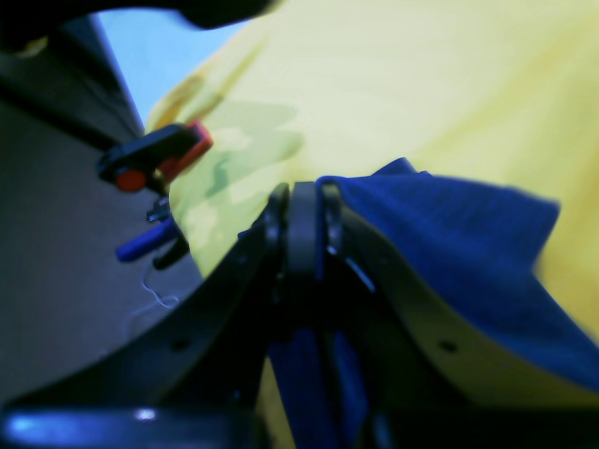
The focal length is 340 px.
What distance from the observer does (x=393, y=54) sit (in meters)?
0.264

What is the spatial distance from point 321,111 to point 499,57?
0.137m

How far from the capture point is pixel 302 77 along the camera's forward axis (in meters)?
0.282

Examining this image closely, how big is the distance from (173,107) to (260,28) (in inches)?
3.94

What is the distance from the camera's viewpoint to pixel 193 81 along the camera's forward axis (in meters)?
0.298

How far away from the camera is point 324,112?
27.0 centimetres

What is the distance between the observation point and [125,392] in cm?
5.0

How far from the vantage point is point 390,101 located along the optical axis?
258mm

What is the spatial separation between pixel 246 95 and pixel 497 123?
196 millimetres

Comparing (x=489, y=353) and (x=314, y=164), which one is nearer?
(x=489, y=353)

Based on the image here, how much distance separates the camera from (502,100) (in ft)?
0.759

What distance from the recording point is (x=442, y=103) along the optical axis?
0.245 metres

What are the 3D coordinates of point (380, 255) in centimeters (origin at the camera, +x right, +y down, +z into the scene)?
(2.0, 0.8, 8.4)

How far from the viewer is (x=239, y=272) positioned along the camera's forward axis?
0.081m

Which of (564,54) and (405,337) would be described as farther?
(564,54)

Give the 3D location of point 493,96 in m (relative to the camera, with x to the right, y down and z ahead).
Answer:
(0.140, -0.092, 0.233)

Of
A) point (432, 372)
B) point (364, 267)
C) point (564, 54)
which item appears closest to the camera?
point (432, 372)

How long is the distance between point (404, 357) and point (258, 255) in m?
0.042

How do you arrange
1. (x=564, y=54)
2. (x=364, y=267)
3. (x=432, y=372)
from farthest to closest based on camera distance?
(x=564, y=54) → (x=364, y=267) → (x=432, y=372)

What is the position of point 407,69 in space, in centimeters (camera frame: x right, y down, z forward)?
(8.4, -12.0, 25.8)

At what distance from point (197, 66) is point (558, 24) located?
0.923 feet

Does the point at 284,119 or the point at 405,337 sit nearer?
the point at 405,337

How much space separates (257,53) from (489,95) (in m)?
0.189
